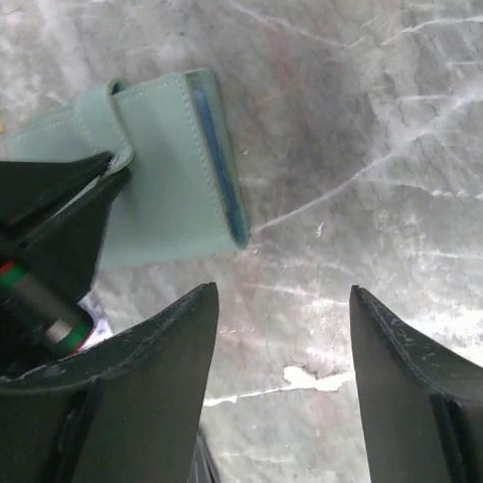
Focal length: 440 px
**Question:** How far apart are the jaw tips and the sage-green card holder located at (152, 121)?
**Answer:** Roughly 9.3 centimeters

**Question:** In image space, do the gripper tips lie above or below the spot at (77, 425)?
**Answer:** Above

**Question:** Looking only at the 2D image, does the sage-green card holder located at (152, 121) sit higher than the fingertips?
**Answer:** Yes

